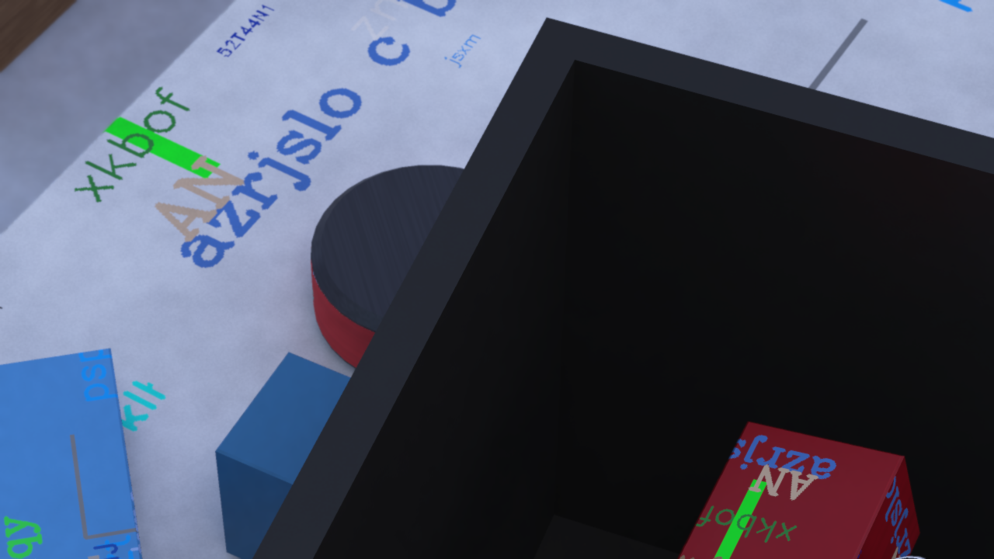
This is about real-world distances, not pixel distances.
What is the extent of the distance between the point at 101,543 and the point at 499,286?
0.635 feet

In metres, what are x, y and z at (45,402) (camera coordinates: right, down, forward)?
(-0.153, 0.042, 0.901)

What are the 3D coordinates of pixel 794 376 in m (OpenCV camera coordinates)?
(0.091, 0.030, 0.818)

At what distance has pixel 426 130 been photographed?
41.07 inches

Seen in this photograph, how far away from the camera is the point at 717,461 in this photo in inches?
33.96

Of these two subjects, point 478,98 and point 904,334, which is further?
point 478,98

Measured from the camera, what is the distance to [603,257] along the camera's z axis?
2.661ft

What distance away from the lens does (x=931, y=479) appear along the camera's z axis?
32.65 inches

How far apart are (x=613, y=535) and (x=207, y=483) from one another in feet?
0.467

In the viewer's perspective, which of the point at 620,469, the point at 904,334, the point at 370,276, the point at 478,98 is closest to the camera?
the point at 904,334

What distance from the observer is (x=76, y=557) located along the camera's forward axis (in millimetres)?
859

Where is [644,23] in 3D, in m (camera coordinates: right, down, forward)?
(0.060, -0.104, 1.084)

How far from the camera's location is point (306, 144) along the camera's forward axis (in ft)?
3.404

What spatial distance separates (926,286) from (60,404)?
0.999 ft

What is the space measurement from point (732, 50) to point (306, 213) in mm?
191

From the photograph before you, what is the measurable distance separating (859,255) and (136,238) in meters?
0.336

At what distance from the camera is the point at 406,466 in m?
0.702

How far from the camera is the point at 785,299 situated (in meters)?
0.794

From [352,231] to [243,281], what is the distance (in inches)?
2.16

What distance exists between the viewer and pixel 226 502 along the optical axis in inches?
34.85

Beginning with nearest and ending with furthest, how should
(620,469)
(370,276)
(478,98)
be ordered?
(620,469) → (370,276) → (478,98)

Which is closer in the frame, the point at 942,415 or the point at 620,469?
the point at 942,415
